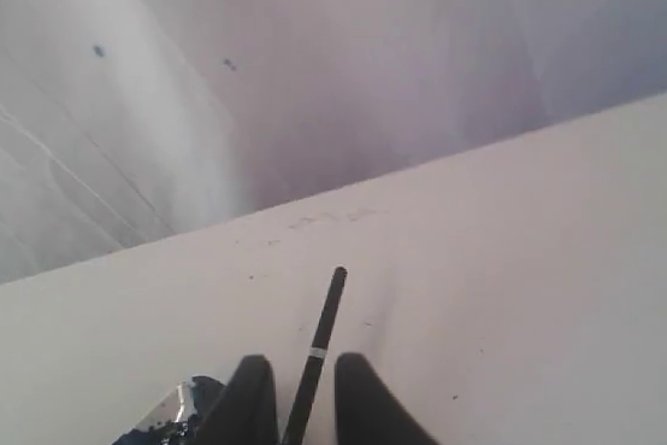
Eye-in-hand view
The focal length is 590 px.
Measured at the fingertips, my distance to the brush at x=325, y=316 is 24.1 cm.
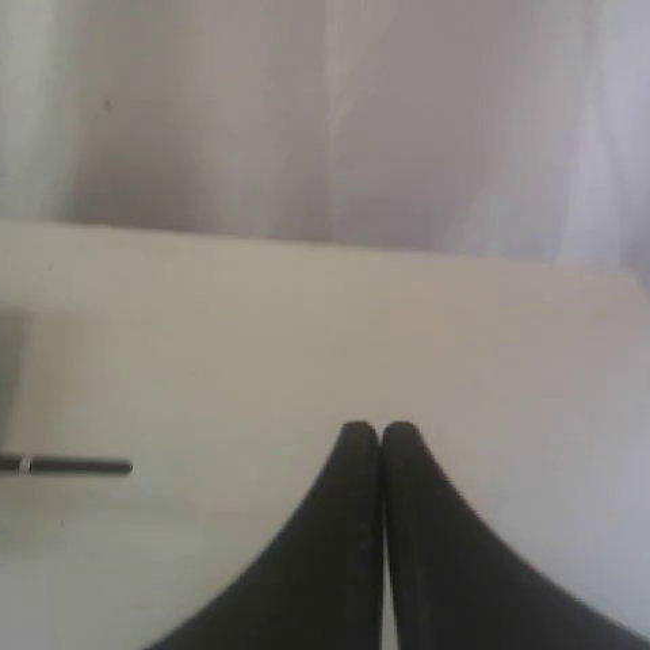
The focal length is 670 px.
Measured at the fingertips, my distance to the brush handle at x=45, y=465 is 34.1 cm.
